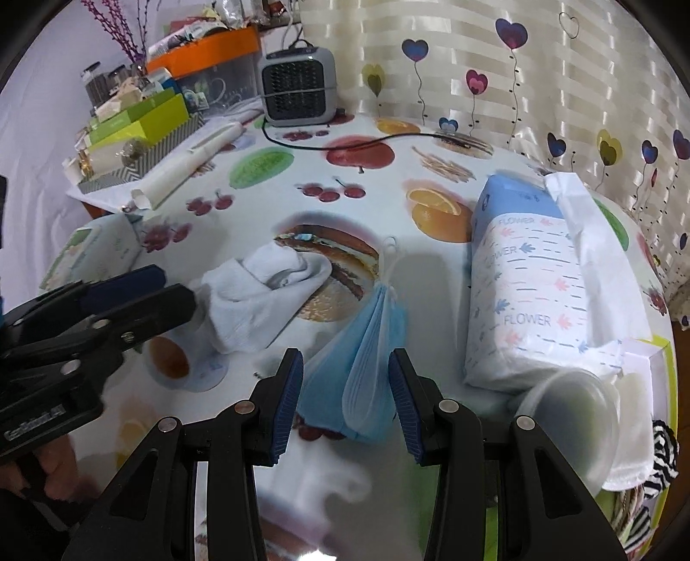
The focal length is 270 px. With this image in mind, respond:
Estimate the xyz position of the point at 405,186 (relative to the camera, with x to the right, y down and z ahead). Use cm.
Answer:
(6.3, -10.3, 24.8)

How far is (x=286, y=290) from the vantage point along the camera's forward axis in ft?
0.469

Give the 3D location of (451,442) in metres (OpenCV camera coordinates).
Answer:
(0.030, 0.043, 0.060)

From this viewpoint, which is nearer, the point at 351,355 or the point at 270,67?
the point at 351,355

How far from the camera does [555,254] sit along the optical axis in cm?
10.4

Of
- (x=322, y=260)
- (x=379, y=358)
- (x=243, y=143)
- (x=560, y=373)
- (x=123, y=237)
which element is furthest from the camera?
(x=243, y=143)

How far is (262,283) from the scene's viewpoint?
13.7 centimetres

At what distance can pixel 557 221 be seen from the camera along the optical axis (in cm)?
11.5

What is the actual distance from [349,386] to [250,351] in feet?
0.226

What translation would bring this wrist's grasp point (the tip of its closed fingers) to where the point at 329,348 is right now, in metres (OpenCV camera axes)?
(-0.009, -0.006, 0.008)

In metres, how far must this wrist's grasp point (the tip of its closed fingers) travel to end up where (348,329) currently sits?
0.019

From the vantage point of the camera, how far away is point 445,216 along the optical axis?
0.221 m

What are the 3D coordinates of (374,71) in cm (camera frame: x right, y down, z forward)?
(6.0, -41.3, 37.5)

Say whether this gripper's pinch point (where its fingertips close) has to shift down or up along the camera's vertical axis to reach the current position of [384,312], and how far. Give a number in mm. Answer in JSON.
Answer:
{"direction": "up", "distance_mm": 24}

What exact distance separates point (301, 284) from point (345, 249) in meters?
0.066

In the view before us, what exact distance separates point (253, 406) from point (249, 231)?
0.181 m

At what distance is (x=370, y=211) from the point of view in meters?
0.229

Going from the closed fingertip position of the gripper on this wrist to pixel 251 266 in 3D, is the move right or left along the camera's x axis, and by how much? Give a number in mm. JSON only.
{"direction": "left", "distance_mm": 51}

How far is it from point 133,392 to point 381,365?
0.184 metres

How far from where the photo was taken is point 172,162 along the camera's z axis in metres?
0.274

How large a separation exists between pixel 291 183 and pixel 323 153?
7.3 centimetres

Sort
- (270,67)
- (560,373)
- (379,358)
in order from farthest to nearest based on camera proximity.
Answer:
(270,67)
(379,358)
(560,373)

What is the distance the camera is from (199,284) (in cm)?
13.3

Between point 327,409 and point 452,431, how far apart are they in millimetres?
71

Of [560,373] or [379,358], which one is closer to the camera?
[560,373]

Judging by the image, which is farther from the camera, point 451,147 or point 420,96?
point 420,96

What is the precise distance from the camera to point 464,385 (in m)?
0.140
